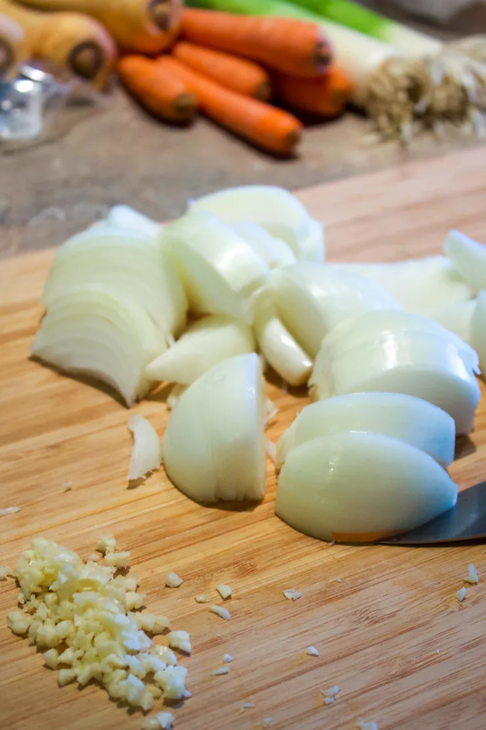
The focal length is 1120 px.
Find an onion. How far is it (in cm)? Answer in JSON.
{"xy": [360, 486], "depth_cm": 39.4}
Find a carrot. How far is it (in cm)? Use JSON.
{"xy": [261, 39], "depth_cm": 69.3}
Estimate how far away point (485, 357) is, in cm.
45.7
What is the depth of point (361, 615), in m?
0.382
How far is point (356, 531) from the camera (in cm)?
39.8
